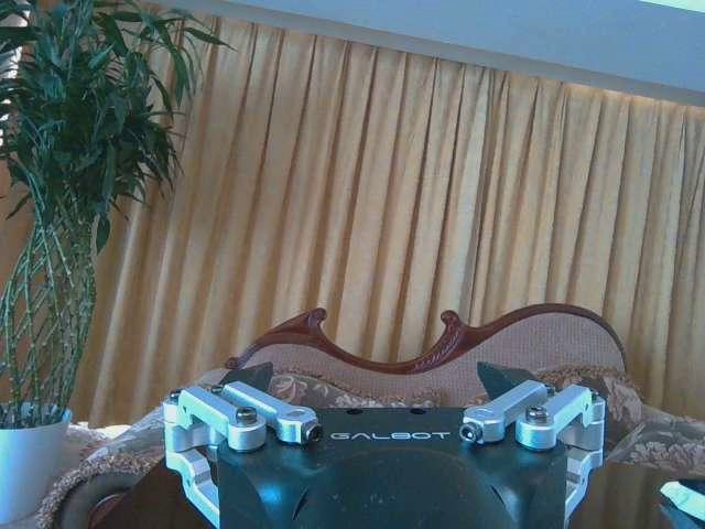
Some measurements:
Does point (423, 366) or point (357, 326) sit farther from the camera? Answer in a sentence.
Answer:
That would be point (357, 326).
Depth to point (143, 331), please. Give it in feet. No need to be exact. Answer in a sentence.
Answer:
It's 8 ft away.
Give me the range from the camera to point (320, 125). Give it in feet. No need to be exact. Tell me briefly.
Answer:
Maybe 8 ft.
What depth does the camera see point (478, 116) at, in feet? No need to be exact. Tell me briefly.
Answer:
8 ft or so.
